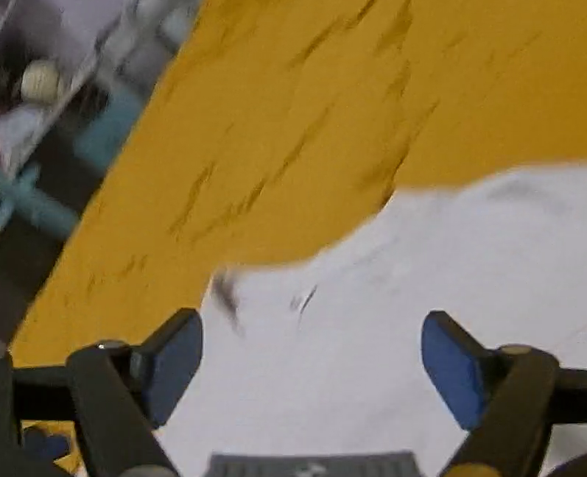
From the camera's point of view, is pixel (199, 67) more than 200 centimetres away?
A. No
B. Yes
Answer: A.
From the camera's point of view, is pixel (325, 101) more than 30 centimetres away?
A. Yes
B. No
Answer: A.
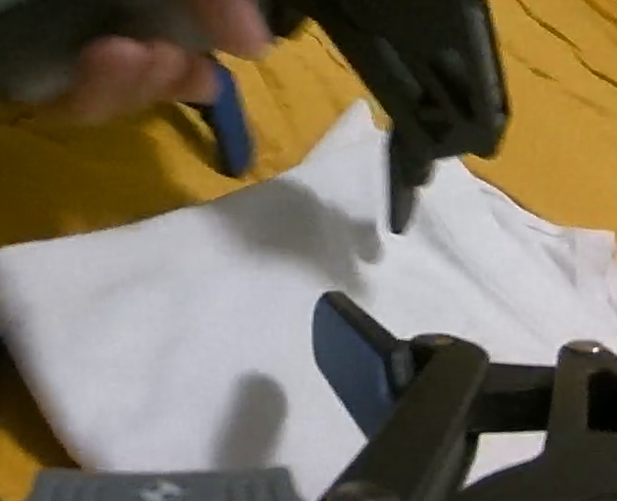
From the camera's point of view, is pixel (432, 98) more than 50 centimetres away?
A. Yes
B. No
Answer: B.
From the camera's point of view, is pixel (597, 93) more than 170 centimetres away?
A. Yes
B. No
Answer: B.
